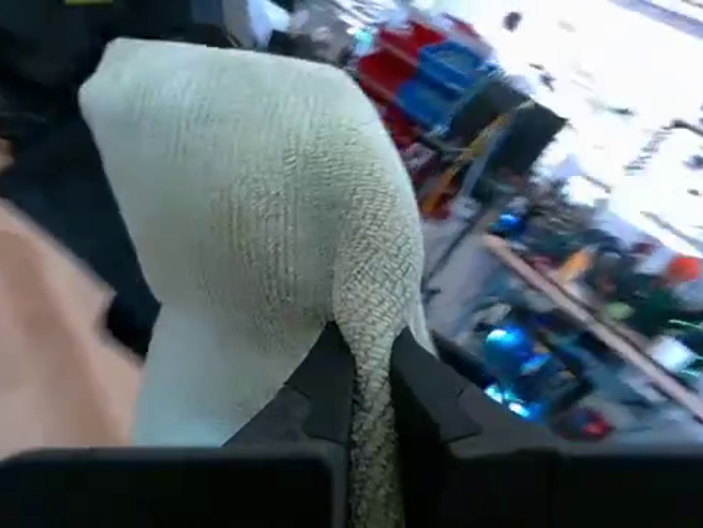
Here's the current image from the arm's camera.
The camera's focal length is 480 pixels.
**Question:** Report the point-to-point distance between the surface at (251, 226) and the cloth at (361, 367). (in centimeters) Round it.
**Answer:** 4

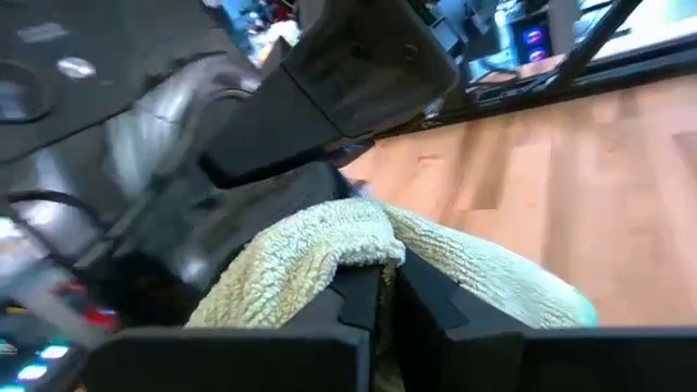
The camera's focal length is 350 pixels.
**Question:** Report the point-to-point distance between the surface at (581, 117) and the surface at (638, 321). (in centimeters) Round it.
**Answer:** 27

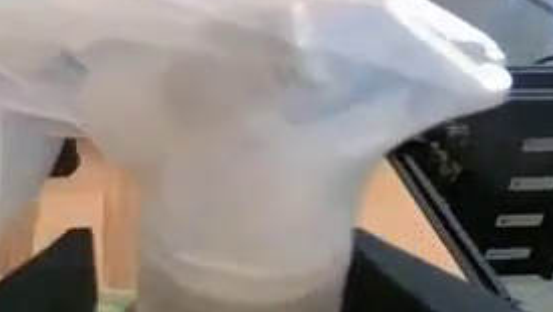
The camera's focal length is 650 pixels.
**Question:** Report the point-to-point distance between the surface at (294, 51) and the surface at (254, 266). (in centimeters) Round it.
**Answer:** 3

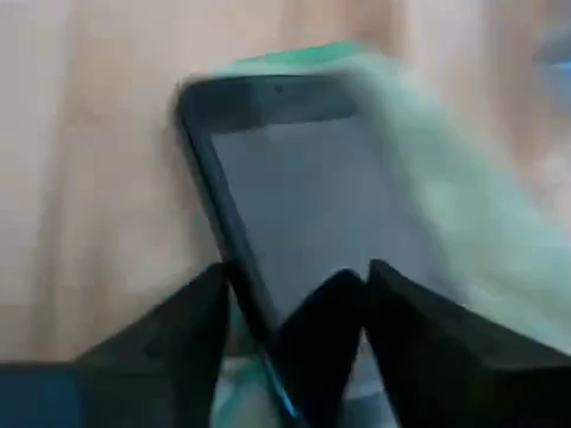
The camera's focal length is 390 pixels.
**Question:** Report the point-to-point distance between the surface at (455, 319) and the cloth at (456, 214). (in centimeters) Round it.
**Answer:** 8

